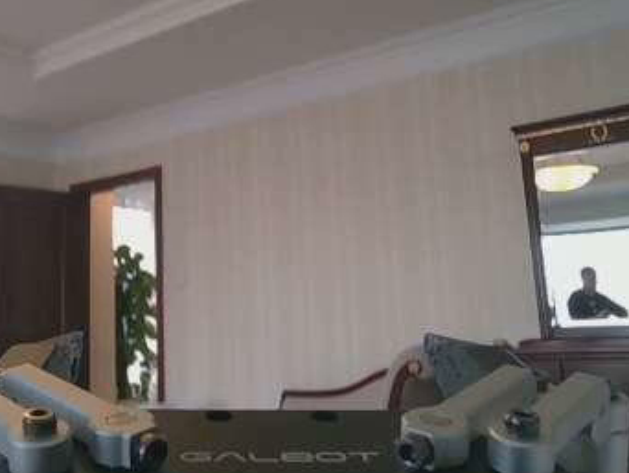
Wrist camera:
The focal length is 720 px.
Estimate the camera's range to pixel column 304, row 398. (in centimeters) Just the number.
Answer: 388
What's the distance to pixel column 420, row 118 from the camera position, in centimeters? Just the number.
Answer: 382
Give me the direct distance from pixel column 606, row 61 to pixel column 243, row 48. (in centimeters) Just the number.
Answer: 176
